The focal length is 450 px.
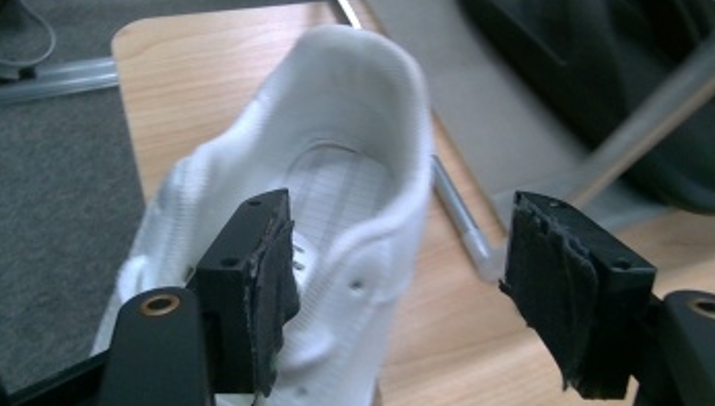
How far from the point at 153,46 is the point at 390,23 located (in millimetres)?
161

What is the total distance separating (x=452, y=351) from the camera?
0.21 meters

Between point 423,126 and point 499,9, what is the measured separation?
19.2cm

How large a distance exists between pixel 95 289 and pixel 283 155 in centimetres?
84.8

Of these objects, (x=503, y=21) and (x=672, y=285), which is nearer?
(x=672, y=285)

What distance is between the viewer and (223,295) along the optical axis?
7.2 cm

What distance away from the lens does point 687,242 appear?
10.96 inches

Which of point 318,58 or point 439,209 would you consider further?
point 439,209

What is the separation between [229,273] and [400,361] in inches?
6.06

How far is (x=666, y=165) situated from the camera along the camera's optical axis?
0.26m

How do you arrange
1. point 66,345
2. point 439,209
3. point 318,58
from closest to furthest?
point 318,58, point 439,209, point 66,345

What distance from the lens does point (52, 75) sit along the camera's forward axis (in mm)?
1137

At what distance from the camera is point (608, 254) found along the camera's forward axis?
0.07 metres

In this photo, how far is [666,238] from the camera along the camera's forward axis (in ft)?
0.91

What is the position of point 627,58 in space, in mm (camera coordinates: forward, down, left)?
(303, -97, -182)

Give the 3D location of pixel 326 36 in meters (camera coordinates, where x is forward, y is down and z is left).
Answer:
(0.198, -0.073, 0.014)

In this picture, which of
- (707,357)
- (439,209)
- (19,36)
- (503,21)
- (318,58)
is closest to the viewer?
(707,357)

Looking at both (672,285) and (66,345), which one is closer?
(672,285)

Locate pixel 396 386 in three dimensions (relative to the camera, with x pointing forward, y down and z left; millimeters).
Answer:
(200, 83, -18)

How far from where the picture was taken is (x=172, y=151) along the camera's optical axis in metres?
0.24

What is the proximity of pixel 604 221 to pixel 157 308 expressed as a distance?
0.27m

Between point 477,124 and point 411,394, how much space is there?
0.17m

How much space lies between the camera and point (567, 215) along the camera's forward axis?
91mm
